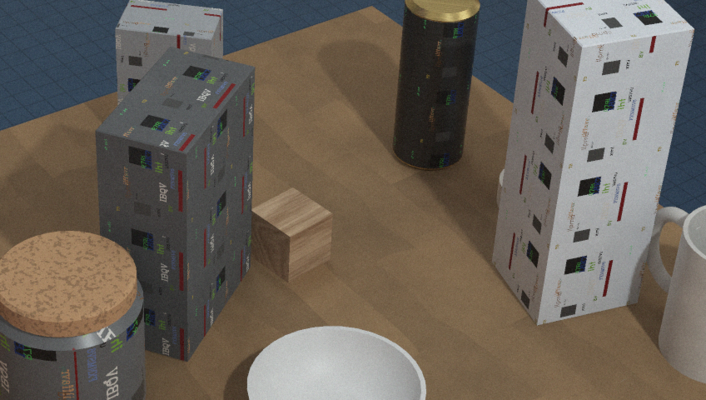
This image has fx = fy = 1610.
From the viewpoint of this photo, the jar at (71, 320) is 35 in away.
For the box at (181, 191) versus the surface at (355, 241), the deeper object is the surface at (355, 241).
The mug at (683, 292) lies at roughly 40 in from the camera.
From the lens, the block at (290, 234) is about 42 in away.
